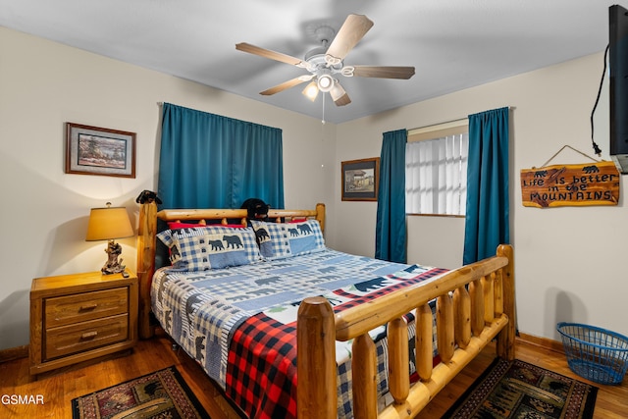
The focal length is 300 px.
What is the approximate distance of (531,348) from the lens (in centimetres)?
251

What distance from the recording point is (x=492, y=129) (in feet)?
9.18

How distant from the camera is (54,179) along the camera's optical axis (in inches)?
90.0

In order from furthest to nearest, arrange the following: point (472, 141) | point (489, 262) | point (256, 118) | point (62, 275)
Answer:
point (256, 118), point (472, 141), point (62, 275), point (489, 262)

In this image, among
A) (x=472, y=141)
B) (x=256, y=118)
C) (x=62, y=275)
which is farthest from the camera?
(x=256, y=118)

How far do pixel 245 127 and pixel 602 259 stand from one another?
344cm

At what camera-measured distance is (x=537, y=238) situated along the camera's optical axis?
260 cm

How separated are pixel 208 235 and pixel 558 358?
2988mm

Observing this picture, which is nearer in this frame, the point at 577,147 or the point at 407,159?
the point at 577,147

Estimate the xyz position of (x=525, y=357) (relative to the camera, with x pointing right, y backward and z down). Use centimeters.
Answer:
(167, -234, 117)

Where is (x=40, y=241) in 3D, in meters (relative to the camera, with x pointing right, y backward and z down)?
(-2.06, -2.24, 0.24)

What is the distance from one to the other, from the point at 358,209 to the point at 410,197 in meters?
0.77

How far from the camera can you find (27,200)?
2.19 m

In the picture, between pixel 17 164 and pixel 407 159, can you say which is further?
pixel 407 159

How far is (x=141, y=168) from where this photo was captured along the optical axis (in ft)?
8.86

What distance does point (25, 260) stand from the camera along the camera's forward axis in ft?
7.18

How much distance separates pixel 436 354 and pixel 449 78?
94.8 inches

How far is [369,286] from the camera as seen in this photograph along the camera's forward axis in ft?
6.52

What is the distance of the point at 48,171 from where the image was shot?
2264mm

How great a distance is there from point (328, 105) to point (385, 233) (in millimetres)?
1701

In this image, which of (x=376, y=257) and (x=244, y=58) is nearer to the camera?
(x=244, y=58)

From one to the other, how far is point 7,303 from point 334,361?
259cm

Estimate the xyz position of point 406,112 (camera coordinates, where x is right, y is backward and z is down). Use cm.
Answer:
(110, -354, -116)
